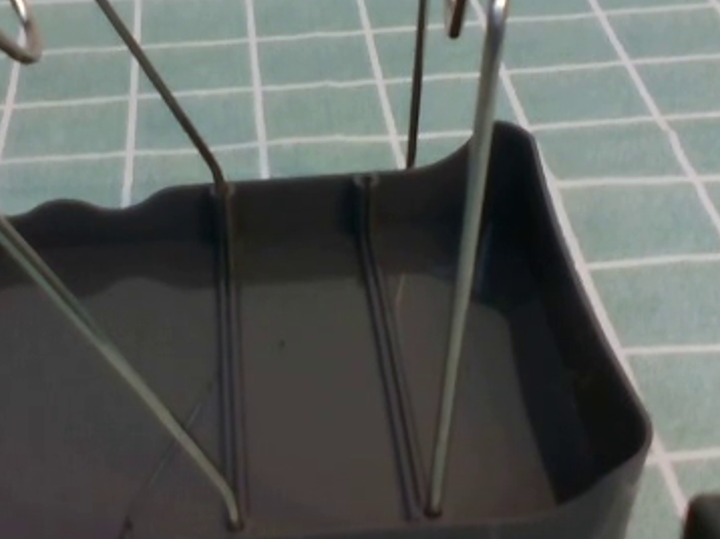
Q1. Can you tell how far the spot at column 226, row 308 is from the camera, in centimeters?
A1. ~39.3 centimeters

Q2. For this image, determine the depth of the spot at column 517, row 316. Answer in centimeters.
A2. ~39.7 centimeters

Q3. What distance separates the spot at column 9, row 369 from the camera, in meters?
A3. ~0.370 meters

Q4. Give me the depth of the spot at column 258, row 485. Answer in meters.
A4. ~0.340 meters

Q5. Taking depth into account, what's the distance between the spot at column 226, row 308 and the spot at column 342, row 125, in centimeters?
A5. ~12.3 centimeters

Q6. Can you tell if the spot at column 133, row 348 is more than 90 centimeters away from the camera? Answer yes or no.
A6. no

